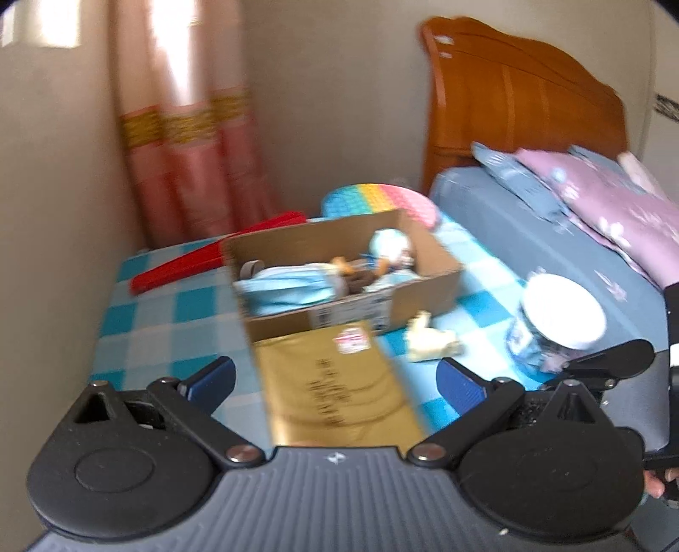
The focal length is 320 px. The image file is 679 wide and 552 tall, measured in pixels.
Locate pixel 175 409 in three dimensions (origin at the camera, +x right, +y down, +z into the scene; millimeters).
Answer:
(-43, 34, 72)

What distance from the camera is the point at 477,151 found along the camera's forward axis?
1.00 meters

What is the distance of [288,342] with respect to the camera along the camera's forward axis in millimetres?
233

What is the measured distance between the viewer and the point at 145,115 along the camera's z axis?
16.29 inches

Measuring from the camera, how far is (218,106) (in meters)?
0.47

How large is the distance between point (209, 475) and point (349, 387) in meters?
0.16

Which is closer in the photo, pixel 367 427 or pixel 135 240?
pixel 367 427

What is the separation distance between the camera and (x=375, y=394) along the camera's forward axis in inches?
7.76

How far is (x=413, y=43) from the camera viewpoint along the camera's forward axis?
34.99 inches

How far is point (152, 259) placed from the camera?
1.379ft

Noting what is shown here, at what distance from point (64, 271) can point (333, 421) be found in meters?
0.31

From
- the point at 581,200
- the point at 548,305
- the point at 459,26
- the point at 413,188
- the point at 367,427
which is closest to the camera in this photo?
the point at 367,427

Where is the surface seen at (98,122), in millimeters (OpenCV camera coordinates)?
(-359, -244, 331)

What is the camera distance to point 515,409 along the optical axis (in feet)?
0.24

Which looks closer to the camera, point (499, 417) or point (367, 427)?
point (499, 417)

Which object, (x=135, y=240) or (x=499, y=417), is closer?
(x=499, y=417)

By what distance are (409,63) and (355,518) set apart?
49.81 inches

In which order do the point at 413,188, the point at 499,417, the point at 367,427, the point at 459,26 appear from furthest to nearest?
the point at 413,188 > the point at 459,26 > the point at 367,427 > the point at 499,417

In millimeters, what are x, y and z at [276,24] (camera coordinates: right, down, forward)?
(-192, -828, 749)

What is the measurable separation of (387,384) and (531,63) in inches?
59.18

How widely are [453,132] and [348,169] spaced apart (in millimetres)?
423

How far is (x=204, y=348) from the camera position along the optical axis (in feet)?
0.98

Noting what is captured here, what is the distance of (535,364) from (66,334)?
0.47 meters
